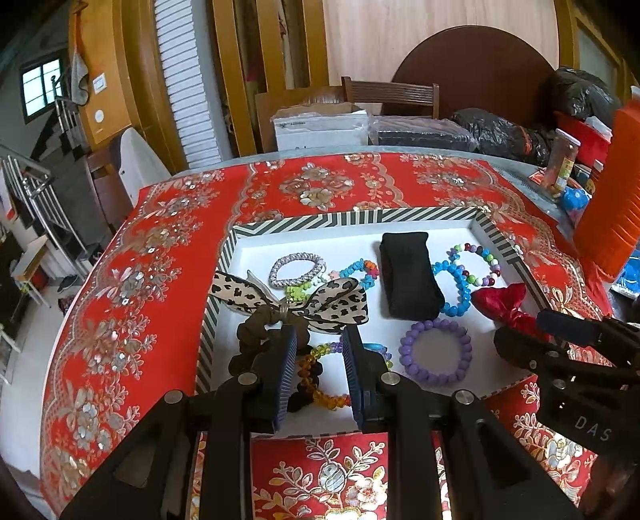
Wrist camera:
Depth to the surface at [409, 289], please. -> Maybe 21.4 cm.
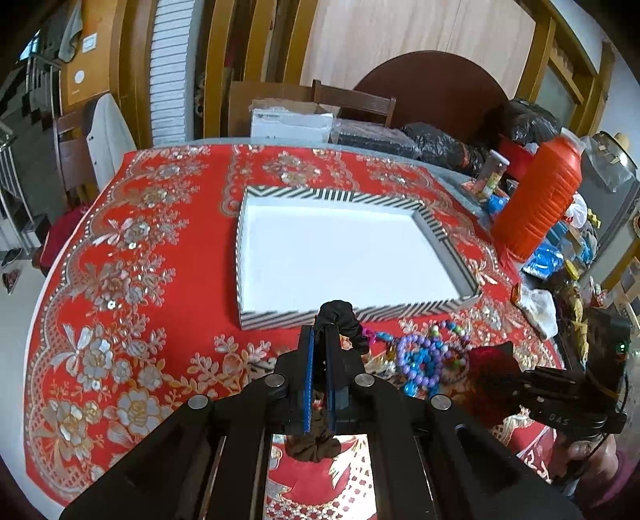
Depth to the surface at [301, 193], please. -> Maybe 38.5 cm.
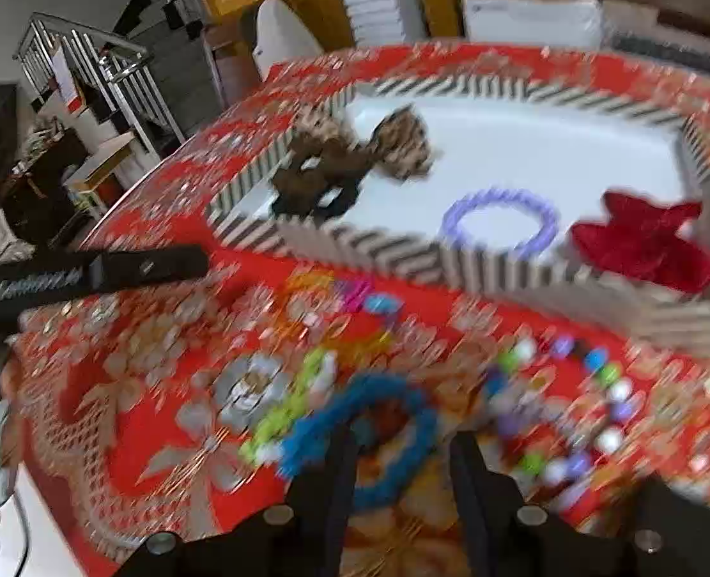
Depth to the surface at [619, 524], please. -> Maybe 10.2 cm.
